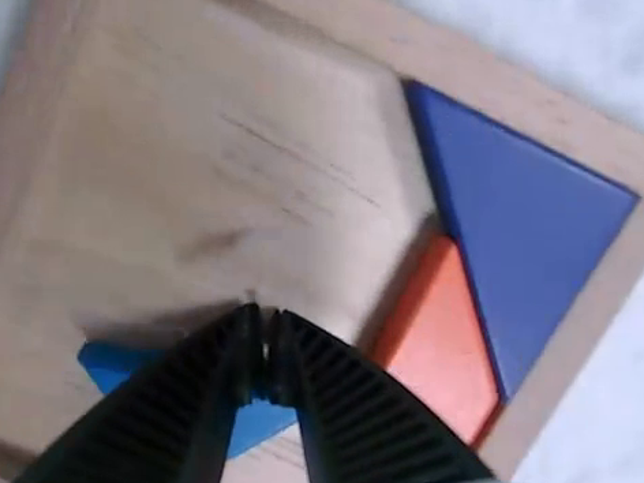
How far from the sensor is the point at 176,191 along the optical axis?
0.113 m

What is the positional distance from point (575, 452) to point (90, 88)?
0.400ft

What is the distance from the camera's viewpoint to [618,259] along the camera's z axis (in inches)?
4.67

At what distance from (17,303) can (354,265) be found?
0.212 feet

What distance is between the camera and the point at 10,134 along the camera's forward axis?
0.107 metres

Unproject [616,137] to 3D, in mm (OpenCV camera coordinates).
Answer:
(53, -19, 113)

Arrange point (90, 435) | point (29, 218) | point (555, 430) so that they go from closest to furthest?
point (90, 435)
point (29, 218)
point (555, 430)

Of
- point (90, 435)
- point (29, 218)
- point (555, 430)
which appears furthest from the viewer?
point (555, 430)

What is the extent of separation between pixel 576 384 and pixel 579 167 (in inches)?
1.83

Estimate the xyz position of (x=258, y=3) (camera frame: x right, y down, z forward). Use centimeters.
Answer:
(-1.1, -4.0, 10.3)

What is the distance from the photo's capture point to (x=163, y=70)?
4.26 inches

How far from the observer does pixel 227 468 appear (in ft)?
0.415

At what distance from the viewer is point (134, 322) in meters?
0.118

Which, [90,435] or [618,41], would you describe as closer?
[90,435]

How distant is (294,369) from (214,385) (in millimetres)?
15

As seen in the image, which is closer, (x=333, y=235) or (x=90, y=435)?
(x=90, y=435)

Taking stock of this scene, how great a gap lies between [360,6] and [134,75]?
41 millimetres

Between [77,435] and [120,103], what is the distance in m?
0.057

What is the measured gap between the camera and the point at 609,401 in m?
0.132

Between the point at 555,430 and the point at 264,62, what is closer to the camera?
the point at 264,62

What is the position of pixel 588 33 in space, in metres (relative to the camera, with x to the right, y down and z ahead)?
(0.049, -0.038, 0.115)

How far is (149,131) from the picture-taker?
0.110 metres

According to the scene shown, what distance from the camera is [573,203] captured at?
115 millimetres
